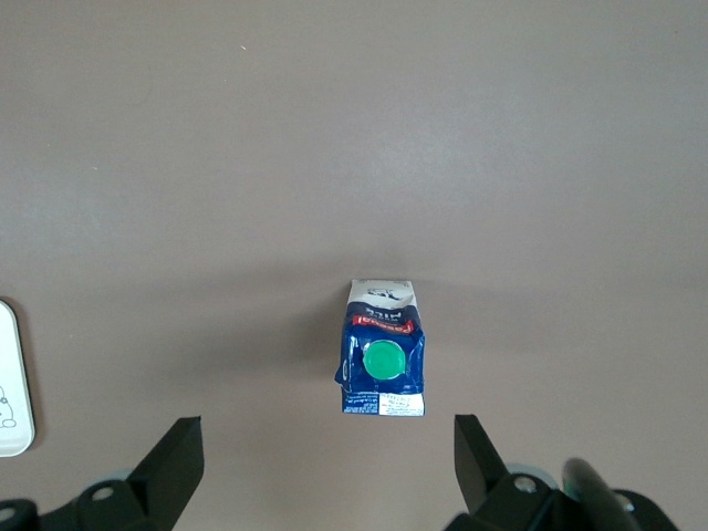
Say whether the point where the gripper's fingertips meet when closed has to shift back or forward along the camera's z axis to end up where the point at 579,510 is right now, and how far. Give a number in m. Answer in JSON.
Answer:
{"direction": "back", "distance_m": 0.062}

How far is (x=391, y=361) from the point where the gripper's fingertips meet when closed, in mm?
187

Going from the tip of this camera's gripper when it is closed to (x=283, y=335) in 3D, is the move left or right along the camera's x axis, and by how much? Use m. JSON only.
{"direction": "left", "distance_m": 0.085}

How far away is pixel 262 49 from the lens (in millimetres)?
510

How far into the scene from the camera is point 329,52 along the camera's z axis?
0.509 meters

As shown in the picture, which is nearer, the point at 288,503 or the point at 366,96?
the point at 366,96

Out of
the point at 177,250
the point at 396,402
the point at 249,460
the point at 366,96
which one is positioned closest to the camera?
the point at 396,402

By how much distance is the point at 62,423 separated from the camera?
58.6cm

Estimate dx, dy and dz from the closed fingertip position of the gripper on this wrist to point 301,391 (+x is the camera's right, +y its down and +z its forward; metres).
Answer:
(-0.063, 0.105, 0.407)

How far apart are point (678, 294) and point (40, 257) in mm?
824

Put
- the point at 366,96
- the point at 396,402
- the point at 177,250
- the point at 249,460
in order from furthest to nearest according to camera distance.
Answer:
the point at 249,460
the point at 177,250
the point at 366,96
the point at 396,402

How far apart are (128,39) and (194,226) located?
0.775ft

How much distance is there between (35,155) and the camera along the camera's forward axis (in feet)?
1.757

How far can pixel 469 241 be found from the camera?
1.761 ft

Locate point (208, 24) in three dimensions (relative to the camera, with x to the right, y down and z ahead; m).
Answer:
(-0.177, -0.290, 0.508)

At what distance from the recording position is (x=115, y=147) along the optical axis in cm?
53.2

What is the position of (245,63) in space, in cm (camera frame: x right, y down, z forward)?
(-13.5, -24.6, 51.3)

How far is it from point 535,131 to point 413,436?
422 millimetres

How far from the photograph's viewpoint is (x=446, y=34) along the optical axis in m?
0.502

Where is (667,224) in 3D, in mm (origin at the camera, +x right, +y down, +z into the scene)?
(386, -54, 527)

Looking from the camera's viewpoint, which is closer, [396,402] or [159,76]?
[396,402]

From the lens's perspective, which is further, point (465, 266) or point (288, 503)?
point (288, 503)

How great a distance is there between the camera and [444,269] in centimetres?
54.2

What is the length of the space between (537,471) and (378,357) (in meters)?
0.382

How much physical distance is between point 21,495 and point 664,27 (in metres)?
1.034

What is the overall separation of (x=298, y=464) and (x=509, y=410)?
11.62 inches

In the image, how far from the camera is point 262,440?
0.583m
